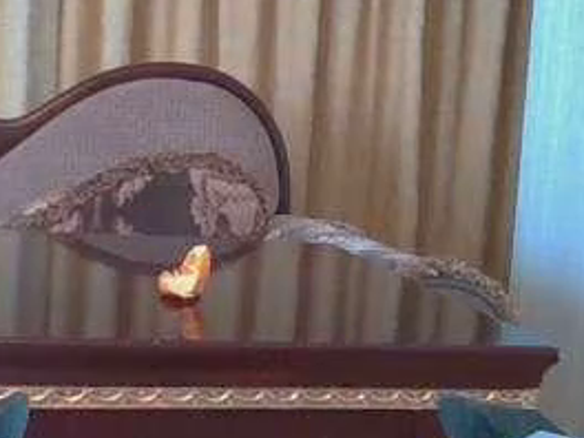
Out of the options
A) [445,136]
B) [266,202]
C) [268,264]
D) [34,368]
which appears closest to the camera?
[34,368]

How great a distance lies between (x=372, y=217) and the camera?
2.886 m

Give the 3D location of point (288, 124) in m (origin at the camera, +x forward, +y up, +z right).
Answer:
(2.743, 0.296, -0.014)

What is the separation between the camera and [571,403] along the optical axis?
2.242m

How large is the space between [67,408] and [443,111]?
2.575 meters

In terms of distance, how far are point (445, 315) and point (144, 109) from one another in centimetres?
152.7

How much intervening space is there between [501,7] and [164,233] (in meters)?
1.634

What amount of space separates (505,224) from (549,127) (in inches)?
27.01

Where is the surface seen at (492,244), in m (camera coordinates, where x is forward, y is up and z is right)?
(3.027, -0.085, 0.670)

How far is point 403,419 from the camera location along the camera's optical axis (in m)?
0.555

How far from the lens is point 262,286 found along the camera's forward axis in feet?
2.253

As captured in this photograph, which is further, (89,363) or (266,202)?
(266,202)

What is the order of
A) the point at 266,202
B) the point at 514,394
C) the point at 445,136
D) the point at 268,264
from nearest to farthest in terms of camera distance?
the point at 514,394 < the point at 268,264 < the point at 266,202 < the point at 445,136

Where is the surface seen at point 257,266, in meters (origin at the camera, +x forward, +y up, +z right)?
(0.774, -0.042, -0.031)

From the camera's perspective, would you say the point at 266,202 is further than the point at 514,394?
Yes

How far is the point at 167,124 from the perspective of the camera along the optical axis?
2057 millimetres

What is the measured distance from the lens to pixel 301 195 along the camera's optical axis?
9.186ft

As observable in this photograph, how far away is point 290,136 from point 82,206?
106.1cm

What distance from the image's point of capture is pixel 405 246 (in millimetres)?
2835

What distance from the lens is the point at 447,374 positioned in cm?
55.7

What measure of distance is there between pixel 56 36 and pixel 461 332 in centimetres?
219.5

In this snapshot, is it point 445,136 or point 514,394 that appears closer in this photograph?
point 514,394

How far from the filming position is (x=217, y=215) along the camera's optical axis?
1868 mm
